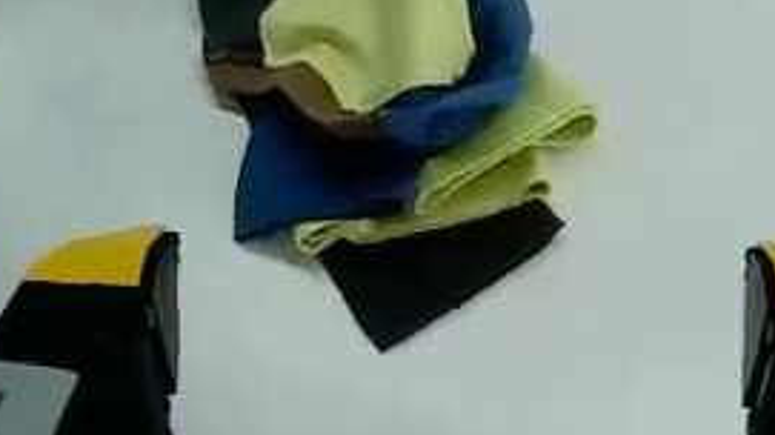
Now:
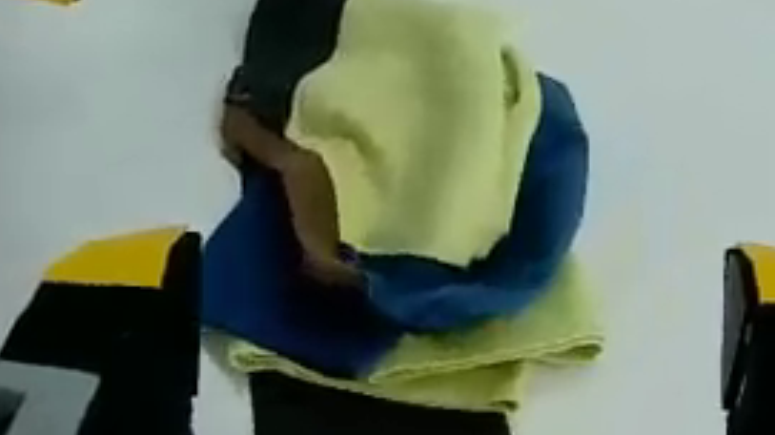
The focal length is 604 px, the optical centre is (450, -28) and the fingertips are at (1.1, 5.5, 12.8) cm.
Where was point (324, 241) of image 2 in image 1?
[334, 111]
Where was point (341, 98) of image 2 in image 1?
[299, 16]
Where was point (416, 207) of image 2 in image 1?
[393, 61]
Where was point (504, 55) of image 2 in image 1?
out of view
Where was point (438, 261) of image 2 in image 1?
[429, 86]
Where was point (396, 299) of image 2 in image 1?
[409, 117]
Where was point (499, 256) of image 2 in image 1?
[474, 69]
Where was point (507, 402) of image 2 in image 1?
[538, 185]
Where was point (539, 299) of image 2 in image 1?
[521, 87]
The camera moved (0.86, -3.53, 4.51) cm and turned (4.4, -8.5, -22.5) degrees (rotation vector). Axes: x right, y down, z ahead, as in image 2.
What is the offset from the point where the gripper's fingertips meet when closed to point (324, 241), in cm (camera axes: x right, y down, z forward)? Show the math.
Match in image 1: (334, 111)
Lens distortion: too large to triangulate
Depth by eye ≈ 19.7 cm
Right of the camera ≈ -4.5 cm
Down from the camera ≈ 9.6 cm
Offset = (right, down, depth) − fingertips = (-4.5, 9.6, 19.7) − (1.1, 5.5, 12.8) = (-5.6, 4.1, 6.9) cm
Would closing now pinch that exact spot? no
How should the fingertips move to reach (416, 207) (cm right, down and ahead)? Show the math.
Match in image 1: (393, 61)
Lens distortion: too large to triangulate
Depth by eye ≈ 21.5 cm
Right of the camera ≈ -1.3 cm
Down from the camera ≈ 8.9 cm
Offset = (right, down, depth) − fingertips = (-1.3, 8.9, 21.5) − (1.1, 5.5, 12.8) = (-2.4, 3.4, 8.7) cm
Would closing now pinch that exact spot? no
